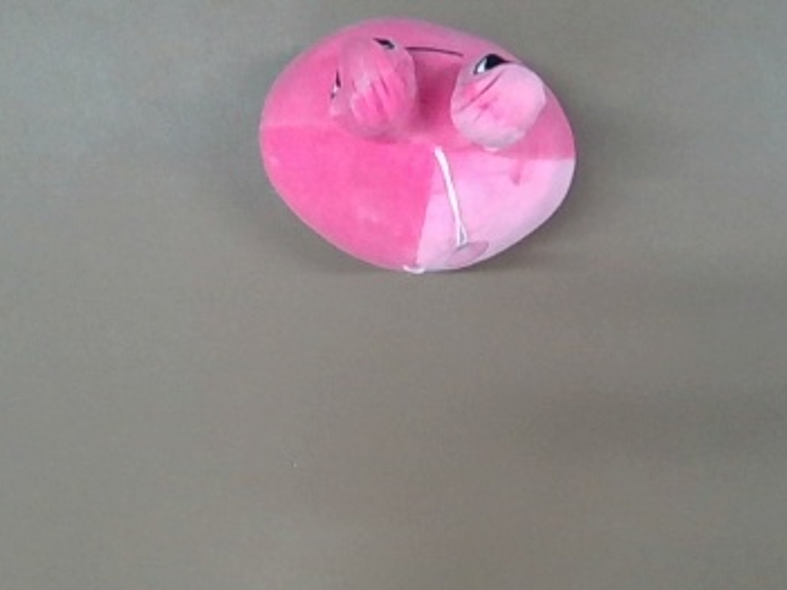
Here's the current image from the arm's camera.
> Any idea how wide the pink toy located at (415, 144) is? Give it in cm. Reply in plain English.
In reality, the pink toy located at (415, 144) is 16.1 cm wide.
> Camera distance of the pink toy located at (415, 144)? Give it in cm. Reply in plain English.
The distance from the camera to the pink toy located at (415, 144) is 46.5 cm.
